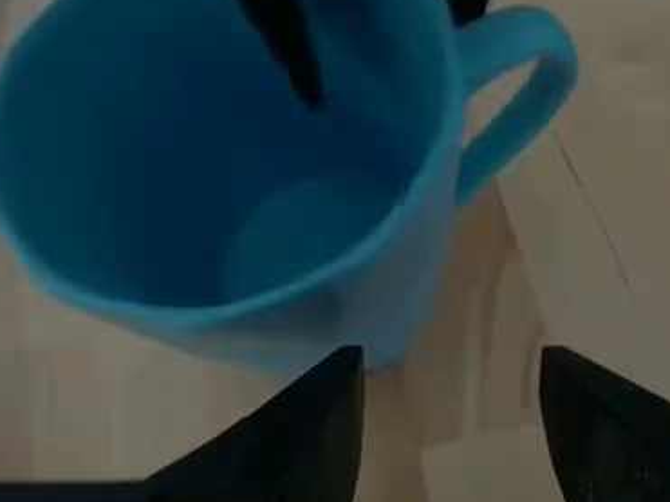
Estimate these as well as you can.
> Would a gripper starting at the right edge of the image have more or less risk of hitting the handle at [519, 35] than one at the left edge?
More.
> Is the handle at [519, 35]'s pixel column index in the image lower than the blue mug at [230, 215]'s?
No.
> Which side of the blue mug at [230, 215] is its near side to the gripper, left or right, as the camera sees it?
Right.
